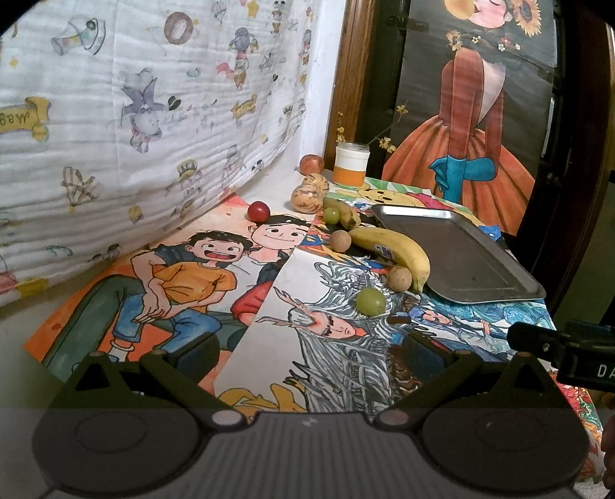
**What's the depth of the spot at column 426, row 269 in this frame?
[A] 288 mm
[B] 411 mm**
[A] 288 mm

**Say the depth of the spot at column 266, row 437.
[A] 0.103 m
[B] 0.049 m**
[B] 0.049 m

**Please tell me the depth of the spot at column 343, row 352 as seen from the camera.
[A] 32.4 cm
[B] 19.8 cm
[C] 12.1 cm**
[B] 19.8 cm

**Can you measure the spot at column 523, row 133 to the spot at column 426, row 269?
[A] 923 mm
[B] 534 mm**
[A] 923 mm

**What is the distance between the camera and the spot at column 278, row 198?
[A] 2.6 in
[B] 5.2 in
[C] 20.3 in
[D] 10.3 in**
[C] 20.3 in

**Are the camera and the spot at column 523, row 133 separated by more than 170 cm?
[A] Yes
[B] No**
[B] No

